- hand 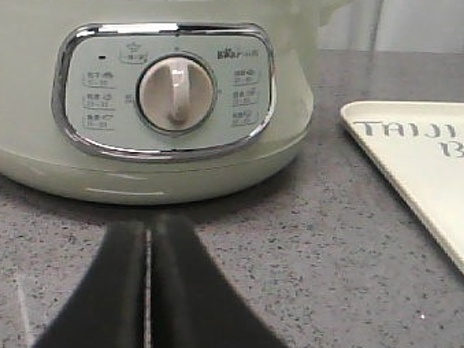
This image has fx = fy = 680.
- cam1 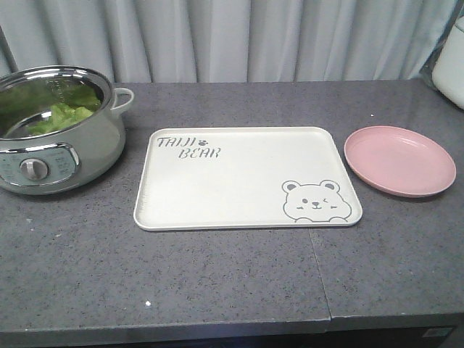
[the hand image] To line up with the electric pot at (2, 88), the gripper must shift left.
